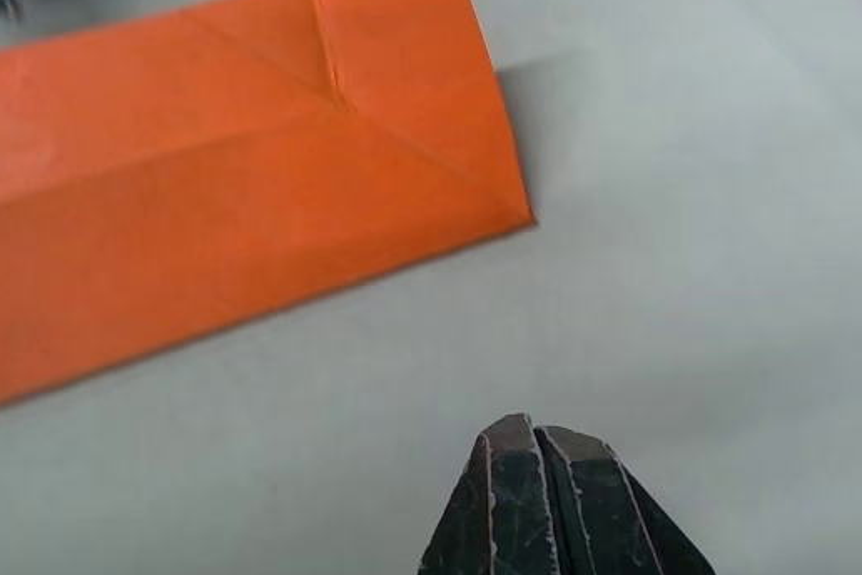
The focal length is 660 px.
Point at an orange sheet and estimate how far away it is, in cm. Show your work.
Pixel: (177, 174)
Edge pixels: (169, 13), (246, 318)
Apparent size = √((246 − 169)² + (318 − 13)²) = 315 px
Physical size ≈ 7.7 cm
Depth = focal length × physical size ÷ apparent size = 660 × 7.7 ÷ 315 = 16.1 cm
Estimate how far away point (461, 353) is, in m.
0.156
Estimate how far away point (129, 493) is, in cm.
14.1
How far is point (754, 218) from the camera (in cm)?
17.7
